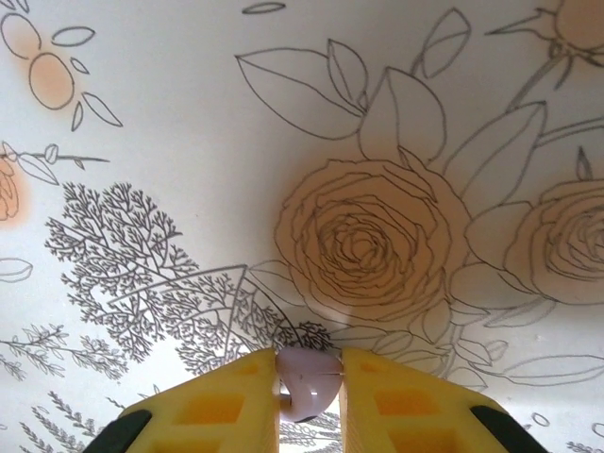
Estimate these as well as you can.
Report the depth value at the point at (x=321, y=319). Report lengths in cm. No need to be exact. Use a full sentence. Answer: The point at (x=321, y=319) sits 9 cm from the camera.
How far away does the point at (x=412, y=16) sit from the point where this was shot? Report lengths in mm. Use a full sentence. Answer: The range from the camera to the point at (x=412, y=16) is 58 mm.
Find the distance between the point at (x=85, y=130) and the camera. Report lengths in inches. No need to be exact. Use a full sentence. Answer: The depth of the point at (x=85, y=130) is 3 in.
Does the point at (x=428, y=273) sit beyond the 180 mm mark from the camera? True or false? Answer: false
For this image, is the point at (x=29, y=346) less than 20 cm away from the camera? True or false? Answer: true
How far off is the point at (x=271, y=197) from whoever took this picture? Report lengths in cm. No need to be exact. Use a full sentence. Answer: The point at (x=271, y=197) is at a depth of 8 cm.
